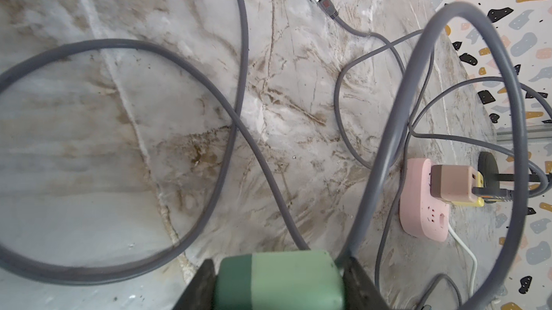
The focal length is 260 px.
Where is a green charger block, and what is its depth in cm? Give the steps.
Pixel: (280, 300)
Edges: (214, 298), (344, 298)
Apparent span = 344 - 214 = 130 px
Real span: about 3.6 cm
Distance from the camera = focal length * real span / apparent span = 260 * 3.6 / 130 = 7.2 cm
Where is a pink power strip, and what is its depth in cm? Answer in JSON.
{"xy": [424, 211], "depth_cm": 32.7}
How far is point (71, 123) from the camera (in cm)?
13.6
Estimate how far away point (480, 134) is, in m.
0.635
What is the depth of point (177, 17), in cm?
17.8
